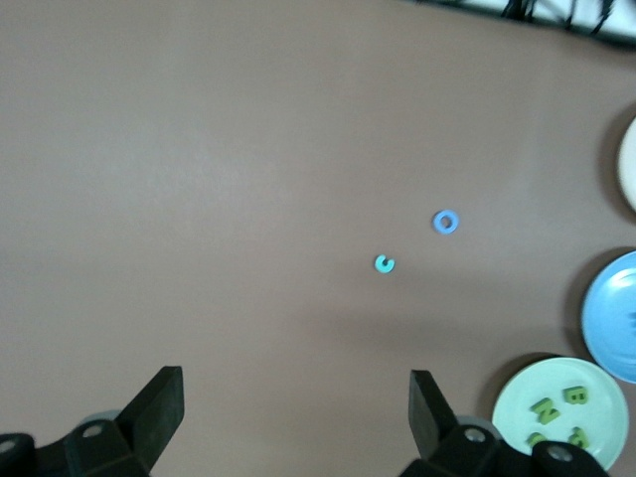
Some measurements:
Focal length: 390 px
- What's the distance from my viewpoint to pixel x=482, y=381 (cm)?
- Estimated at 56.7cm.
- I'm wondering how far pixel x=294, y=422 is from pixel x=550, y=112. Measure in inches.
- About 22.9in.
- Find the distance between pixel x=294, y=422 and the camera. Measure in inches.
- About 22.1in from the camera.
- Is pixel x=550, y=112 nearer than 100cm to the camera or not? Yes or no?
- Yes.
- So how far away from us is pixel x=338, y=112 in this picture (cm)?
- The camera is 53.7cm from pixel x=338, y=112.
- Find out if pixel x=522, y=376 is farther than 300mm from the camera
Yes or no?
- Yes.
